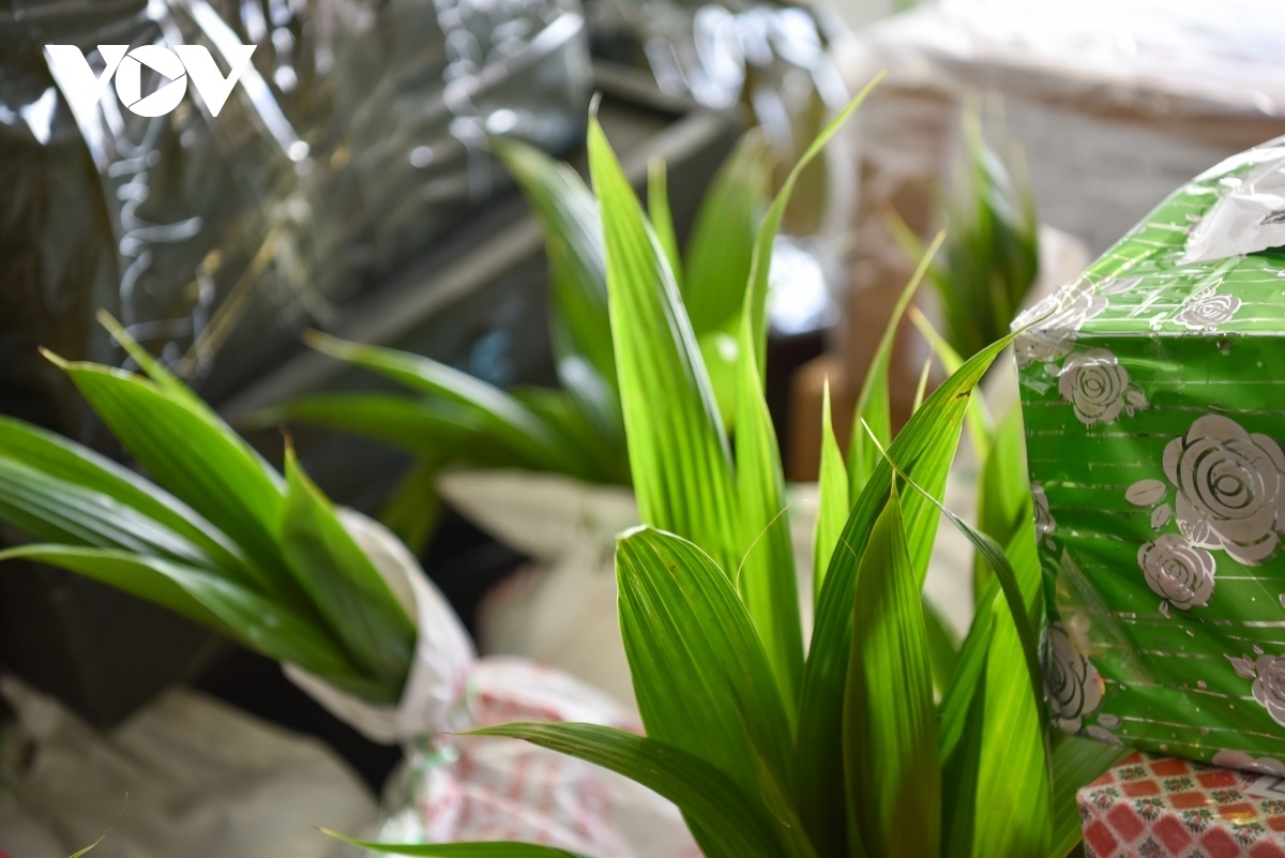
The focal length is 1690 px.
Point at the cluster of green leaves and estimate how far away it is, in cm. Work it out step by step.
Pixel: (577, 341)
Edges: (384, 514), (766, 194)
Size in pixels = sqrt((766 - 384)^2 + (514 - 194)^2) = 498 px
True size: about 37.8 cm
Distance from the camera = focal length * true size / size in pixels = 1690 * 37.8 / 498 = 128.3 cm
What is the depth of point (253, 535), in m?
1.06
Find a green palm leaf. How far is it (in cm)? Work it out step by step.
Pixel: (662, 378)
Edges: (592, 120), (727, 571)
Size in pixels = sqrt((727 - 592)^2 + (571 - 120)^2) = 471 px
True size: about 25.5 cm
Distance from the camera = focal length * true size / size in pixels = 1690 * 25.5 / 471 = 91.5 cm
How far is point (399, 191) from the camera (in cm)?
135.1
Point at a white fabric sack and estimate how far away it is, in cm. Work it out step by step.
Pixel: (573, 567)
Edges: (442, 497), (810, 592)
Size in pixels = sqrt((810 - 442)^2 + (592 - 497)^2) = 380 px
True size: about 28.7 cm
Distance from the camera = focal length * true size / size in pixels = 1690 * 28.7 / 380 = 127.6 cm
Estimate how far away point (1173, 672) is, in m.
0.80
